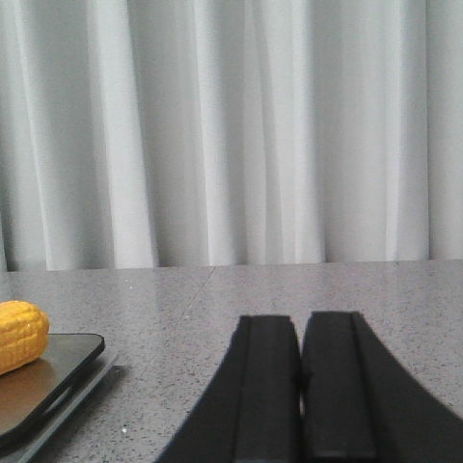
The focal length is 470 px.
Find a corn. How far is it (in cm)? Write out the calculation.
Position in the image: (13, 336)
Edge pixels: (16, 301), (16, 368)
Size in the image = 368 - 301 = 67 px
True size ≈ 4.8 cm
Distance = focal length · true size / size in the image = 470 · 4.8 / 67 = 33.7 cm
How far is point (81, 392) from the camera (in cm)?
33.9
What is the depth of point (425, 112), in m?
0.715
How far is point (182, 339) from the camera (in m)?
0.472
